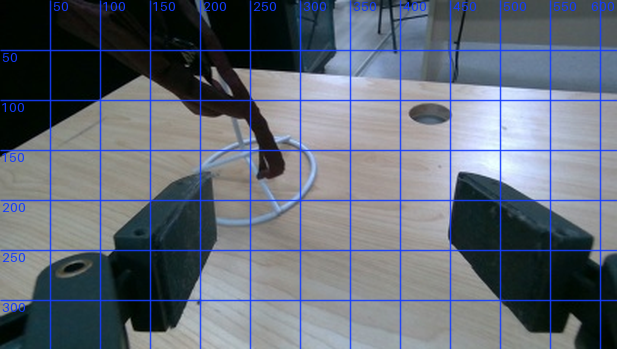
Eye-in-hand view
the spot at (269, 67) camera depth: 1538 mm
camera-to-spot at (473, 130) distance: 348 mm
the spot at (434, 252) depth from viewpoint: 244 mm
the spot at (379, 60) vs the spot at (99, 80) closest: the spot at (99, 80)
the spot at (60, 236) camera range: 314 mm
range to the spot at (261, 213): 299 mm
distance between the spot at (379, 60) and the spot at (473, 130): 1874 mm
